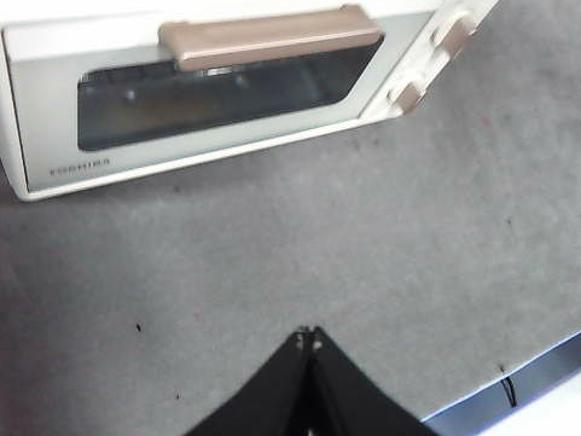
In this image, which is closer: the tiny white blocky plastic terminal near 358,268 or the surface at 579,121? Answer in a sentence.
I can't see the tiny white blocky plastic terminal here.
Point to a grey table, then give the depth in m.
276,246, 0.47 m
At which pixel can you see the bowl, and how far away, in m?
This image doesn't seem to have a bowl in it.
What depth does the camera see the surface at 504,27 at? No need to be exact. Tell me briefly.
Roughly 0.72 m from the viewpoint.
